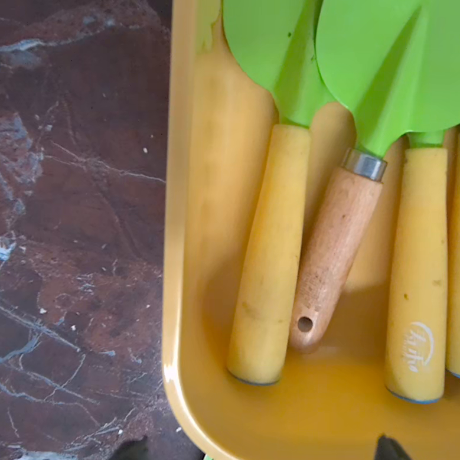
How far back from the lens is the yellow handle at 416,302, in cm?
16.4
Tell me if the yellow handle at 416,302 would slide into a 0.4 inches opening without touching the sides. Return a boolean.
false
